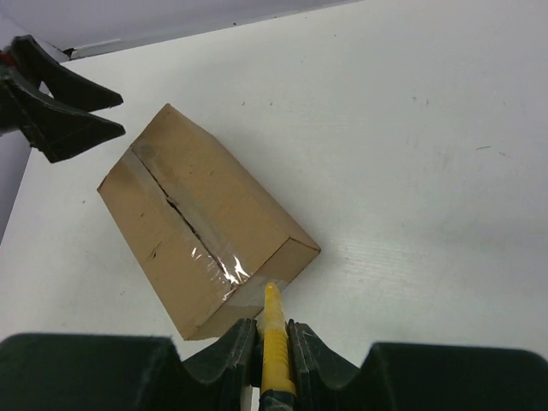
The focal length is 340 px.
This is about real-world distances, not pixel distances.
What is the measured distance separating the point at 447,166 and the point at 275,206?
0.20 metres

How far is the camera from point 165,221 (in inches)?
15.29

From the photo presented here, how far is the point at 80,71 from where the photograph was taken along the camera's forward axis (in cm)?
72.0

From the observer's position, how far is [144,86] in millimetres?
617

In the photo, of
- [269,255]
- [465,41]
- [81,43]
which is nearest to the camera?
[269,255]

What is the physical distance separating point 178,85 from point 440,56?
404 mm

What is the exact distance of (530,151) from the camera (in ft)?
1.09

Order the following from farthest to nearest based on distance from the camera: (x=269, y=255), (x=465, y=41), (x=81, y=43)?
1. (x=81, y=43)
2. (x=465, y=41)
3. (x=269, y=255)

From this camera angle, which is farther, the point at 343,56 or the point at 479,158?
the point at 343,56

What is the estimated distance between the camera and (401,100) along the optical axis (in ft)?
1.31

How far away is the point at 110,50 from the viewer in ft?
2.30

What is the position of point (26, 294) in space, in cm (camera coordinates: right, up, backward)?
(-47.5, -17.6, -64.6)

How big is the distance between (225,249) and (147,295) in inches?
9.42

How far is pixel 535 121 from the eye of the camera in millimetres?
337

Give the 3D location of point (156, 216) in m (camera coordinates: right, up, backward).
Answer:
(-0.137, -0.014, -0.397)

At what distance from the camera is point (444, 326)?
13.17 inches

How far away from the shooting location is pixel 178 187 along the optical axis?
39.0 cm

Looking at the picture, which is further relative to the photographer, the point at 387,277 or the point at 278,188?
the point at 278,188

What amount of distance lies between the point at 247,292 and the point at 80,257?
404 mm

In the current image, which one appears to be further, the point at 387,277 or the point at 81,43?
the point at 81,43

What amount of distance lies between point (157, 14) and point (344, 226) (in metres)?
0.56

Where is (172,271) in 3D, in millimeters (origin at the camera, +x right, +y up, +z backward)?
(-109, -73, -369)

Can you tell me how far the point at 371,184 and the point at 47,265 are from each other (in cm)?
61.2
